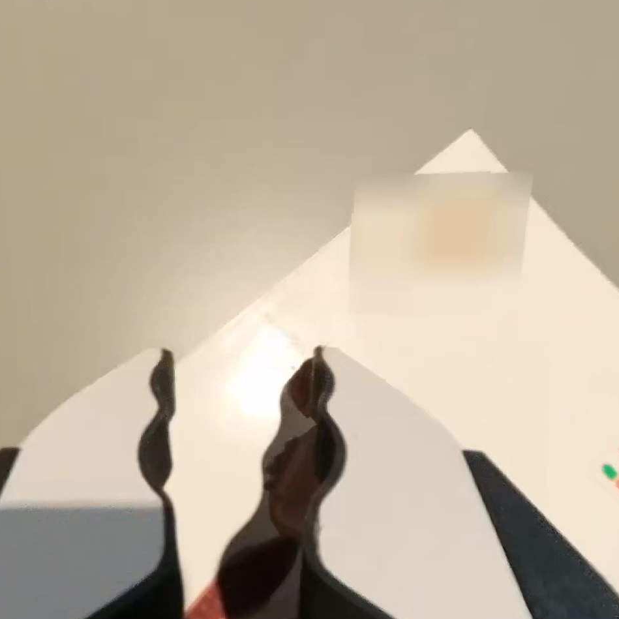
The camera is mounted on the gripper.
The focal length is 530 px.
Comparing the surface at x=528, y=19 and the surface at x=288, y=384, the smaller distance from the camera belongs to the surface at x=288, y=384.
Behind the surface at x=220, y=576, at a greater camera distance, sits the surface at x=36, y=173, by 0.023 m.
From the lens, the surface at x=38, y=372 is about 0.136 m away.
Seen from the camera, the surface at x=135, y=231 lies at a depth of 0.154 m.
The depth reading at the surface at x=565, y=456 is 0.162 m.
